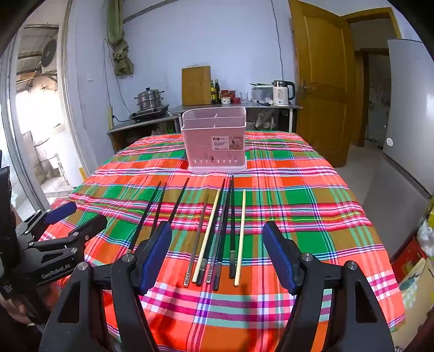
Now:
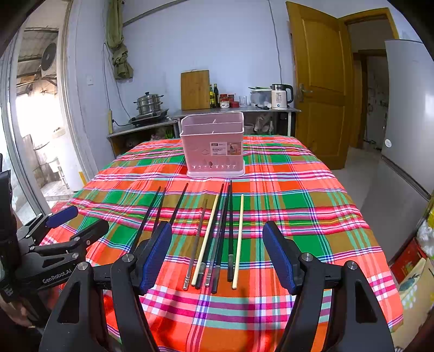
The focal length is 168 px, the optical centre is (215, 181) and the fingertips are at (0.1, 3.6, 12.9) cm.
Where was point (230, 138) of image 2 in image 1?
[232, 132]
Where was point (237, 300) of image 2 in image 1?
[239, 298]
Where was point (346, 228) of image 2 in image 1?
[349, 225]
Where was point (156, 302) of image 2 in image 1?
[156, 299]
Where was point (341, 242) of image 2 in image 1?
[344, 239]
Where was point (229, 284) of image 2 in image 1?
[230, 282]
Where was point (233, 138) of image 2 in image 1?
[235, 132]
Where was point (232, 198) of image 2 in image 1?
[234, 193]
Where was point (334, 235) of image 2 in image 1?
[338, 232]
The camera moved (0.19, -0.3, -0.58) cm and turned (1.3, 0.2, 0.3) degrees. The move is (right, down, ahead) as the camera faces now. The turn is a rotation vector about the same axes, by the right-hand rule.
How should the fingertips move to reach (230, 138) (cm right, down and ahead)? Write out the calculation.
Match in image 1: (232, 132)
Lens distortion: small
With the camera's turn undone = (232, 132) rotated by (-1.3, -0.2, -0.3) degrees = (231, 136)
Shift in y = 136 - 138 = -2 px, too small to triangulate
Estimated depth ≈ 35.6 cm
Right of the camera ≈ 3.2 cm
Down from the camera ≈ -9.5 cm
From the fingertips = (right, down, depth) - fingertips = (3.2, -9.5, 35.6) - (0.1, 3.6, 12.9) = (3.1, -13.1, 22.7) cm
Between the fingers? no
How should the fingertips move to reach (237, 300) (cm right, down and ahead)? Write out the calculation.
Match in image 1: (239, 298)
Lens distortion: too large to triangulate
Estimated depth ≈ 15.6 cm
Right of the camera ≈ 2.5 cm
Down from the camera ≈ 13.8 cm
From the fingertips = (right, down, depth) - fingertips = (2.5, 13.8, 15.6) - (0.1, 3.6, 12.9) = (2.4, 10.2, 2.7) cm
Between the fingers? no
